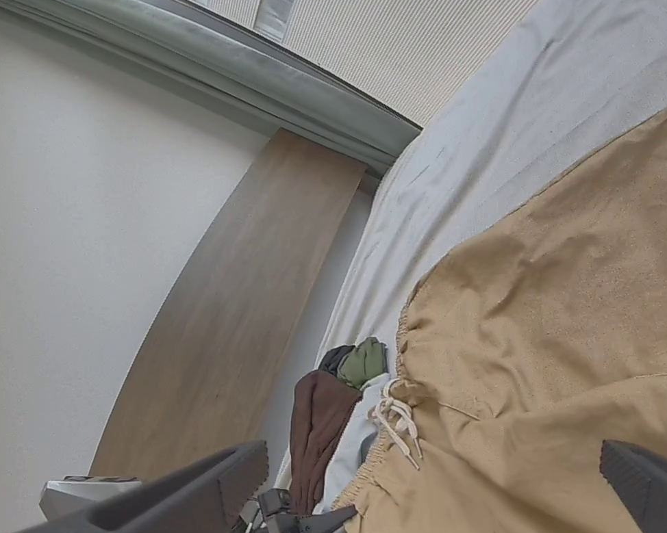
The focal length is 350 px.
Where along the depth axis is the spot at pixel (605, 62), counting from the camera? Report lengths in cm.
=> About 29.6cm.
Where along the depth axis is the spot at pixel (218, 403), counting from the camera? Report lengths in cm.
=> About 97.0cm.
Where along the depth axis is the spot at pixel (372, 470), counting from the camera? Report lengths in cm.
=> About 39.5cm.
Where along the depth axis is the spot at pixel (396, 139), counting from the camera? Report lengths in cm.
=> About 125.8cm.
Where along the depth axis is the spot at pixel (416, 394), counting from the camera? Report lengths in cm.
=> About 36.6cm.
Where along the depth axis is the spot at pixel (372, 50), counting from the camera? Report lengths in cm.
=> About 112.1cm.
